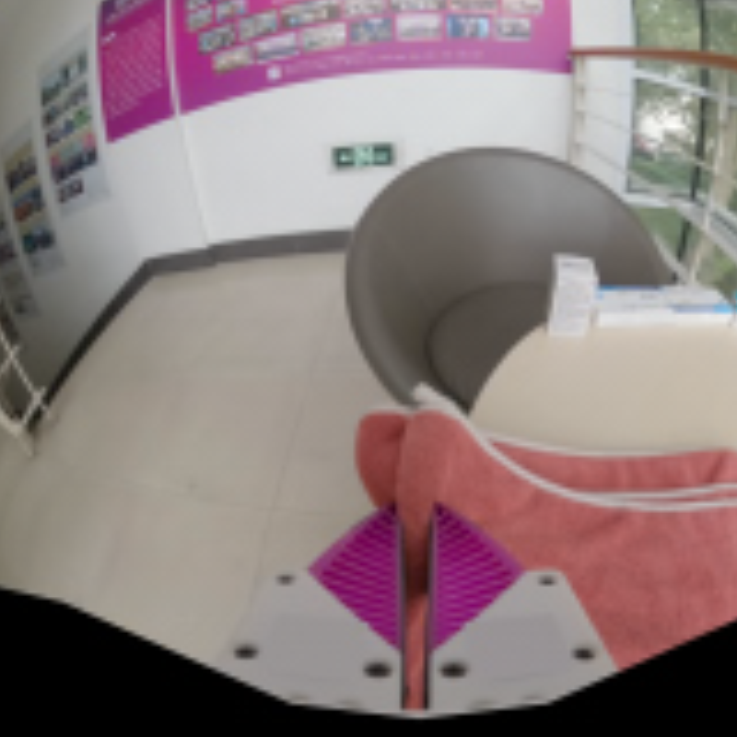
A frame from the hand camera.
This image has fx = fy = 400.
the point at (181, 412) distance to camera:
152.0 centimetres
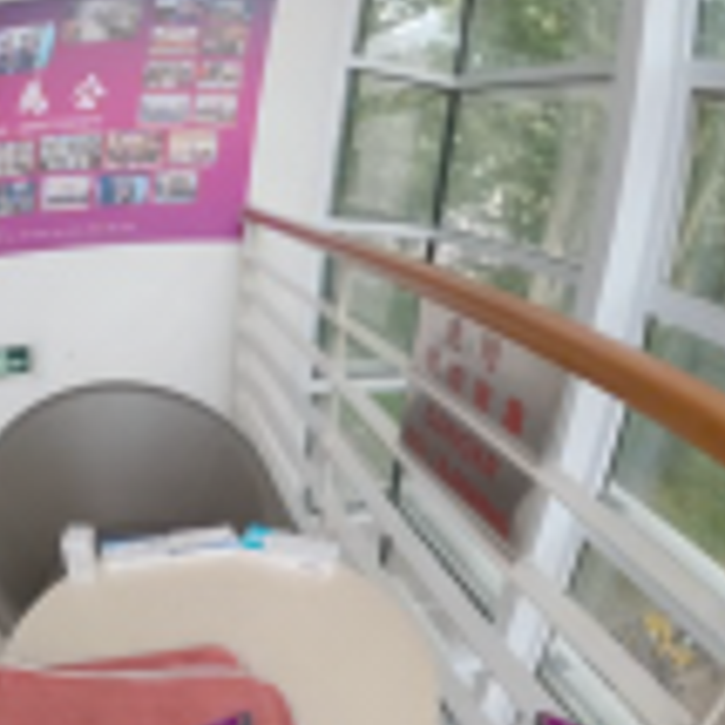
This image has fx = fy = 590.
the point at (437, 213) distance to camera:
299.7 centimetres
